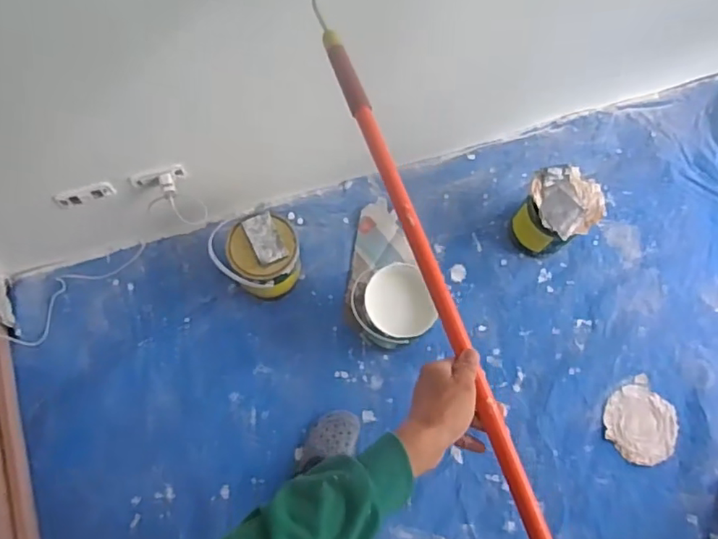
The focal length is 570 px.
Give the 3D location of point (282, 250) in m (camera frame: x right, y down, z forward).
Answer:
(-0.172, -0.043, 1.283)

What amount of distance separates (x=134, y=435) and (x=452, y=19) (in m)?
1.316

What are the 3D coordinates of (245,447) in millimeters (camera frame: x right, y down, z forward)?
(-266, 417, 1336)

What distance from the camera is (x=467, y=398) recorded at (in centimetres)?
52.7

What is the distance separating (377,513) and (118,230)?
122.2 centimetres

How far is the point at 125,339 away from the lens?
139.8cm

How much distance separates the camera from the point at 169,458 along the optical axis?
132.3cm

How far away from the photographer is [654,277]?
153.2cm

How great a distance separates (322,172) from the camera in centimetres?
159.7

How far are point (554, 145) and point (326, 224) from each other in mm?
685

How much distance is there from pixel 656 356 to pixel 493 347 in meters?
0.416

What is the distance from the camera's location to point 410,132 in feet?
5.047

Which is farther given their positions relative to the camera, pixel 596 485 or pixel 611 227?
pixel 611 227

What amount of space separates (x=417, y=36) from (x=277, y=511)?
1.343m

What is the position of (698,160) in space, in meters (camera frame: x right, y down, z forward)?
(0.980, -0.314, 1.641)

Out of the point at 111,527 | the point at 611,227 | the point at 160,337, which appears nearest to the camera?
the point at 111,527

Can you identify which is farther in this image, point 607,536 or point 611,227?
point 611,227

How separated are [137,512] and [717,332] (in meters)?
1.502

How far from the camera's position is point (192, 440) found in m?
1.341

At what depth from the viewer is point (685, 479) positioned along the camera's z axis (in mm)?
1366

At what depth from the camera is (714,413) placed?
4.582 feet

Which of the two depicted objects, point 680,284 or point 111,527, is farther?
point 680,284

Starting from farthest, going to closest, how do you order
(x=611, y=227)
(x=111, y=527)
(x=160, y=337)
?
1. (x=611, y=227)
2. (x=160, y=337)
3. (x=111, y=527)
